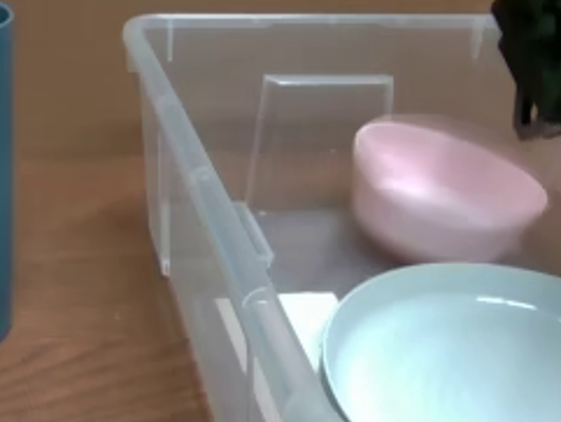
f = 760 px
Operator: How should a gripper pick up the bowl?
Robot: Gently, by its rim
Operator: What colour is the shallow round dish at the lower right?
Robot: Pale blue
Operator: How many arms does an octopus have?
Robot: An octopus has eight arms.
Operator: Give me the range from the camera to the spot at column 138, row 346. Report lengths in centimeters.
Robot: 39.0 centimeters
Operator: Can you tell me which is farther away, the spot at column 122, row 306 or the spot at column 84, row 150?
Robot: The spot at column 84, row 150
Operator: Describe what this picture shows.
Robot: A pink bowl and a pale blue dish are in a clear plastic bin on a wooden surface, with part of a blue object at the left edge.
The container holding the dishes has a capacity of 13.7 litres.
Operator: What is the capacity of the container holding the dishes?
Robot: The container has a capacity of 13.7 litres.
Operator: What's the camera's distance to the small round pink bowl near column 448, row 192, in centimeters?
Robot: 44.5 centimeters
